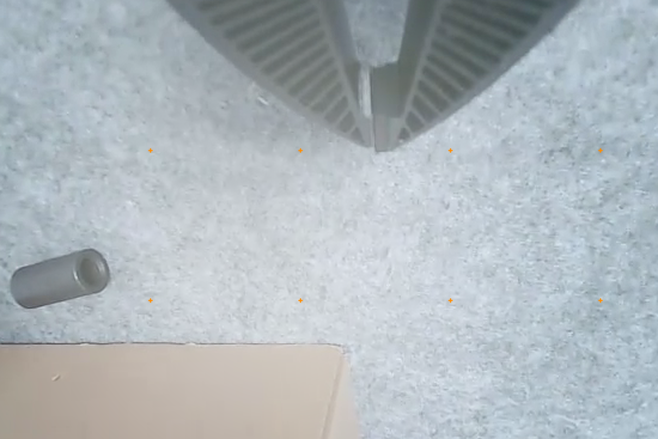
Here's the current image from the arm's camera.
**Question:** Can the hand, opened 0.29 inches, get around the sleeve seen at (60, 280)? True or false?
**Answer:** False.

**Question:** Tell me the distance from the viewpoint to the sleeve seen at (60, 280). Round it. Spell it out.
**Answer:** Eight inches.

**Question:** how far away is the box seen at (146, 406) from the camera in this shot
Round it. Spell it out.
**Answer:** Eight inches.

